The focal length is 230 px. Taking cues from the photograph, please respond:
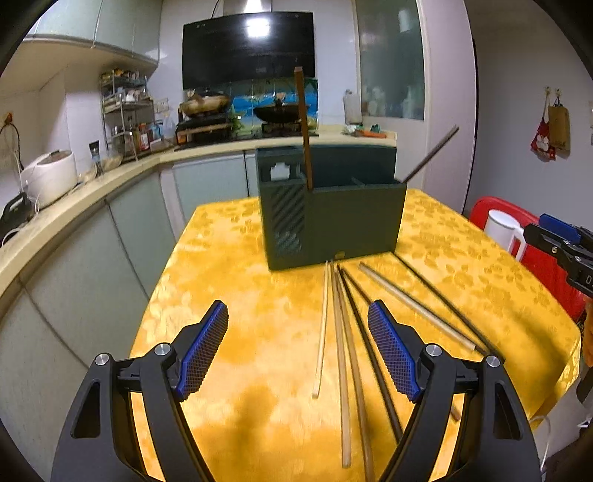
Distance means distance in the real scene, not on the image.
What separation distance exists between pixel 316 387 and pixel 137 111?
1.666 m

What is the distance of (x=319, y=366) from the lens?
0.194 m

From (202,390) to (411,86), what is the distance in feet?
3.965

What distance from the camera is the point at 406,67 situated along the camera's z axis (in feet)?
2.408

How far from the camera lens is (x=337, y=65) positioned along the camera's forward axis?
1.196m

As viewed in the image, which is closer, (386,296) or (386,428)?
(386,428)

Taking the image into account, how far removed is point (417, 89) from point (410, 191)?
0.563m

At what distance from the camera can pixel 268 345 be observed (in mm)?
218

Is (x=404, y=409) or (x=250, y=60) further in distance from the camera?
(x=250, y=60)

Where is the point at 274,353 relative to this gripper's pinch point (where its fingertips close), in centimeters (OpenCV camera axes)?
(-2.1, 7.2, 7.9)

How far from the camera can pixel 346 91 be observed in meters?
1.298

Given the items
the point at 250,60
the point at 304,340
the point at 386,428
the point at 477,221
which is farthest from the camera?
the point at 250,60

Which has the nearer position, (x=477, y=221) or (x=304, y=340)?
(x=304, y=340)

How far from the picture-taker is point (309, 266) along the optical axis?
1.087 ft

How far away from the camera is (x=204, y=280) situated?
307mm

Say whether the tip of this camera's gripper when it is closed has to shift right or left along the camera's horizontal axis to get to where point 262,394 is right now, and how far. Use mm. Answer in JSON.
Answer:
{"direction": "left", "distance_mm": 30}

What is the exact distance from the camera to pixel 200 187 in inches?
40.11

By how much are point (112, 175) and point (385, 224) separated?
997 mm

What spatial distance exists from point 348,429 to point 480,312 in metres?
0.229

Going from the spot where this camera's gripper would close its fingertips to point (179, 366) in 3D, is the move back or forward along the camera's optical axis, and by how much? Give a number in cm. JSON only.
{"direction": "back", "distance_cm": 6.4}

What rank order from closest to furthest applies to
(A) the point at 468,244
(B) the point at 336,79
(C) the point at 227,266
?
(C) the point at 227,266, (A) the point at 468,244, (B) the point at 336,79

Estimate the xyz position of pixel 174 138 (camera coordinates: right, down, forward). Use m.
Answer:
(-0.790, -0.703, 1.213)

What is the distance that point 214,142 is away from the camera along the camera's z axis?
3.274ft

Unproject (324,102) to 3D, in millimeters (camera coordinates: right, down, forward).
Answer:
(193, -991, 1342)

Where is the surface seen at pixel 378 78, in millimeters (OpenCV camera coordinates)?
(489, -996, 1019)

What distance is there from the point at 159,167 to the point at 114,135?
1.341ft

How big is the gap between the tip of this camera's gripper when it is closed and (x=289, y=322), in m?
0.124
